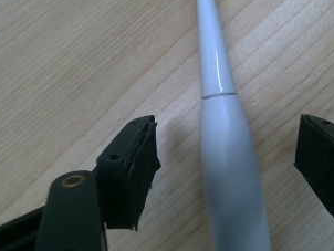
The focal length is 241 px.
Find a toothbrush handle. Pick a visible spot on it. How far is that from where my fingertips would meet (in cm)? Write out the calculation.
Where the fingertips would meet: pixel (221, 134), depth ~ 11.4 cm
Toothbrush handle: pixel (229, 168), depth ~ 9.4 cm
Forward = object depth - fingertip depth = 9.4 - 11.4 = -2.0 cm
Right of the fingertips ~ 0.1 cm
Down from the fingertips ~ 1.2 cm
Total distance = sqrt(forward**2 + right**2 + down**2) = sqrt((-2.0)**2 + 0.1**2 + 1.2**2) = 2.3 cm
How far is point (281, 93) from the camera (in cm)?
11.5
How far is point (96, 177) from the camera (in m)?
0.067
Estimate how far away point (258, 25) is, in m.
0.118
